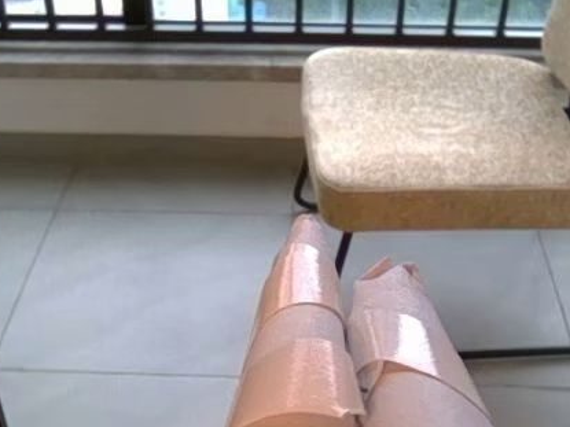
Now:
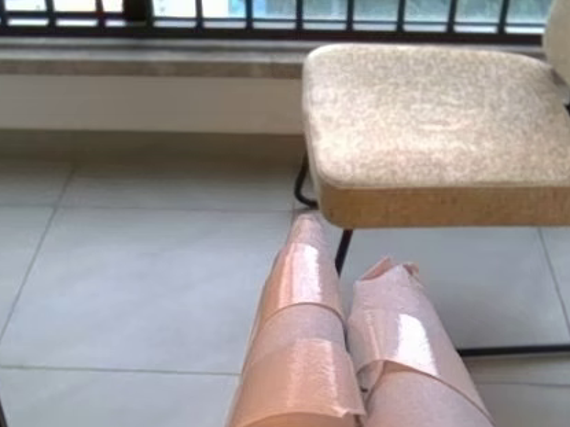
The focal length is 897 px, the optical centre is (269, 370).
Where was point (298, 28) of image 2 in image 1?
[298, 31]
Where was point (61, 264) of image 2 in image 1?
[61, 267]
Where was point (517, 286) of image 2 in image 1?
[516, 289]
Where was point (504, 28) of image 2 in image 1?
[503, 31]
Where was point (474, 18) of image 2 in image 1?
[473, 22]
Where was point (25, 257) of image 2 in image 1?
[25, 260]
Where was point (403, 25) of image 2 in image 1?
[402, 29]
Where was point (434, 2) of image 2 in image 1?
[433, 6]
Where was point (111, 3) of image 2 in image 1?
[111, 7]
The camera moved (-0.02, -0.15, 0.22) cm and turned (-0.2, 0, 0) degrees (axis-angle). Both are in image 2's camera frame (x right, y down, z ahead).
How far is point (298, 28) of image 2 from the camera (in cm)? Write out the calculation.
Match in image 1: (298, 31)
Lens distortion: small
Without the rotation = (298, 31) rotated by (0.2, 0, 0) degrees = (298, 27)
Shift in y = 27 - 28 = -1 px, too small to triangulate
Estimated depth ~ 225.9 cm
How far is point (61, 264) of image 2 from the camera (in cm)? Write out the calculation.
Match in image 1: (61, 267)
Lens distortion: small
Without the rotation = (61, 267) rotated by (0.2, 0, 0) degrees = (61, 264)
Shift in x = 61 - 61 = 0 px, too small to triangulate
Estimated depth ~ 200.0 cm
